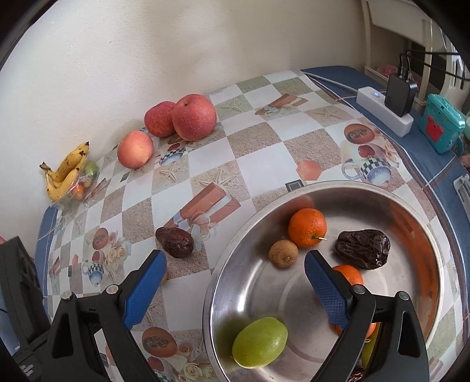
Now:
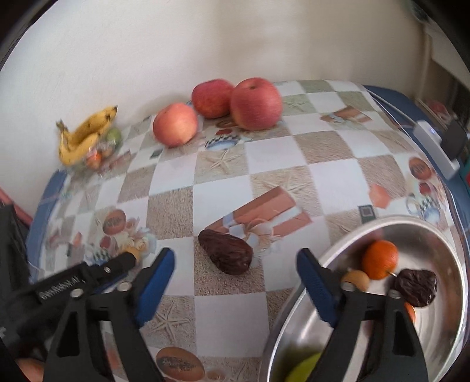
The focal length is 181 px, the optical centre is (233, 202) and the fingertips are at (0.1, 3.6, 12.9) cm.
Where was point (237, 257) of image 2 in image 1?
[176, 242]
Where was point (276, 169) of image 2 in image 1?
[210, 169]
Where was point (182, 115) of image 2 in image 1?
[137, 141]
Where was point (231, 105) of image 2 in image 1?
[173, 123]
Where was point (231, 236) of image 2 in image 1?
[174, 228]
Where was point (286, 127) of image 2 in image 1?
[222, 130]
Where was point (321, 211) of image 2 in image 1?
[248, 195]
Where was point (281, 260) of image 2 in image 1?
[218, 241]
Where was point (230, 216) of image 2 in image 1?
[178, 214]
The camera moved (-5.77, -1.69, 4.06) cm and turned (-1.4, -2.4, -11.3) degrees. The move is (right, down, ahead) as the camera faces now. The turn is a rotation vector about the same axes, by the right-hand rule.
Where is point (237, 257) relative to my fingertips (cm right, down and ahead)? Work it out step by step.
Same point in image 1: (176, 242)
Lens distortion: small
Without the rotation = (176, 242) rotated by (1.4, 2.4, 11.3) degrees = (178, 226)
Shift in x = 178 - 237 = -59 px
Pixels from centre = 178 - 233 = -55 px
Depth = (focal length · move right - pixels from centre · move ahead) / shift = (181 · (-5.77) - (-55) · 4.06) / (-59) = (-1044.37 - (-223.3)) / (-59) = -821.07 / (-59) = 13.9 cm
Right of the camera ≈ 0.2 cm
Down from the camera ≈ 4.4 cm
From the fingertips = (right, down, depth) - fingertips = (0.2, 4.4, 13.9) - (0.1, 3.6, 12.9) = (0.1, 0.8, 1.0) cm
Would closing now pinch that exact spot? maybe
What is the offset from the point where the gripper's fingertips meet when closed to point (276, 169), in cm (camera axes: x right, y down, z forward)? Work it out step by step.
Same point in image 1: (210, 169)
Lens distortion: small
Without the rotation = (210, 169) rotated by (1.4, 2.4, 11.3) degrees = (225, 161)
Shift in x = 225 - 276 = -51 px
Pixels from centre = 225 - 233 = -8 px
Depth = (focal length · move right - pixels from centre · move ahead) / shift = (181 · (-5.77) - (-8) · 4.06) / (-51) = (-1044.37 - (-32.48)) / (-51) = -1011.89 / (-51) = 19.8 cm
Right of the camera = (x - centre x) · depth / focal length = (276 - 233) · 19.8 / 181 = 4.7 cm
Down from the camera = (y - centre y) · depth / focal length = (169 - 202) · 19.8 / 181 = -3.6 cm
From the fingertips = (right, down, depth) - fingertips = (4.7, -3.6, 19.8) - (0.1, 3.6, 12.9) = (4.6, -7.2, 6.9) cm
Would closing now pinch that exact spot? no
